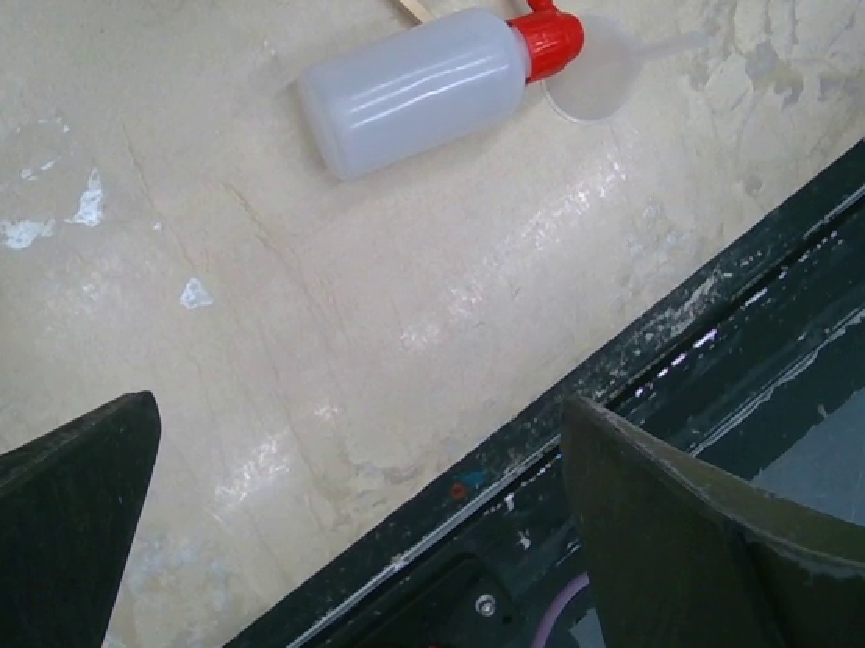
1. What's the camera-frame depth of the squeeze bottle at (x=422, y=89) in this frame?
32.4 centimeters
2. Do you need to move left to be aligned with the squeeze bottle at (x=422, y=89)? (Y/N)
N
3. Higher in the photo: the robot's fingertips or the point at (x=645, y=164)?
the point at (x=645, y=164)
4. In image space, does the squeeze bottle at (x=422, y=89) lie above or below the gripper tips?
above
